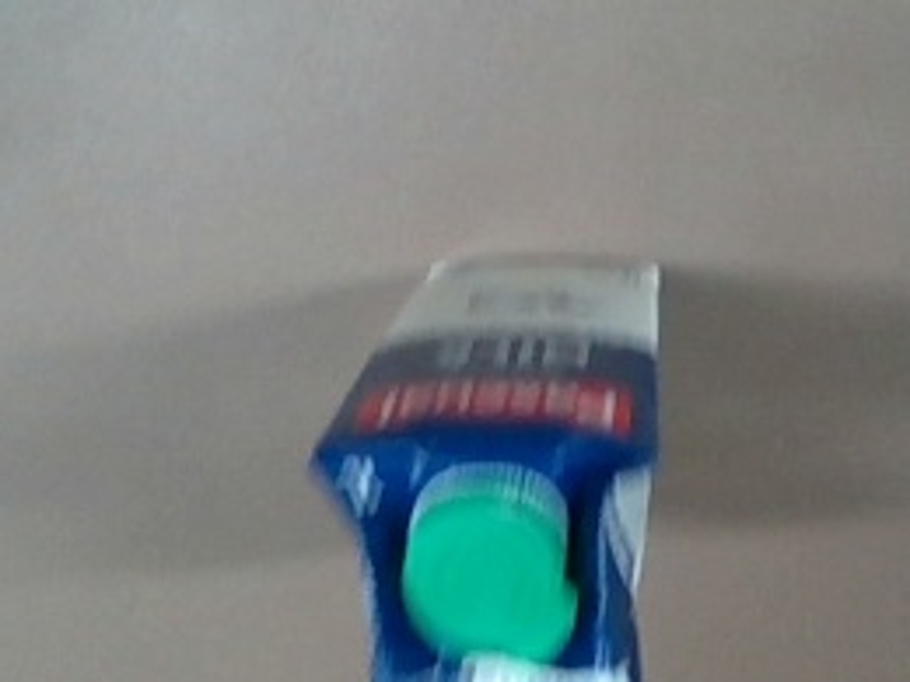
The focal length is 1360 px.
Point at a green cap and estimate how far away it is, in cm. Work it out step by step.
Location: (488, 585)
Opposite edges: (490, 466), (490, 652)
Apparent span = 652 − 466 = 186 px
Physical span ≈ 3.5 cm
Depth = focal length × physical span / apparent span = 1360 × 3.5 / 186 = 25.6 cm
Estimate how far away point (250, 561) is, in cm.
47.4
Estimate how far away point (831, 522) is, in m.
0.467
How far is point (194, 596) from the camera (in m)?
0.477
